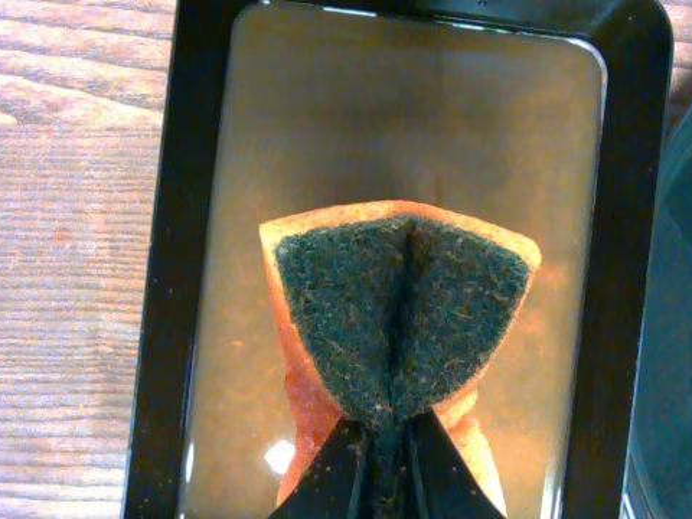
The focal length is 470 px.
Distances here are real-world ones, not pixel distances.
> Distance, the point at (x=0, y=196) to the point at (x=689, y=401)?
Roughly 32.8 centimetres in a straight line.
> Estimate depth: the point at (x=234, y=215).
21.4 centimetres, roughly.
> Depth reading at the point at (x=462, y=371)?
Around 8.2 centimetres.
